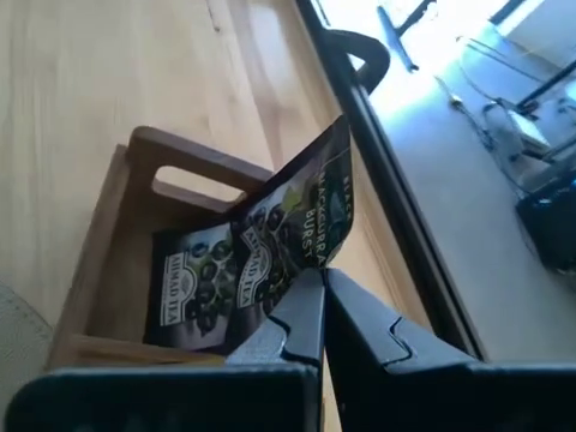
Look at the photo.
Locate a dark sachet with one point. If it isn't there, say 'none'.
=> (261, 245)
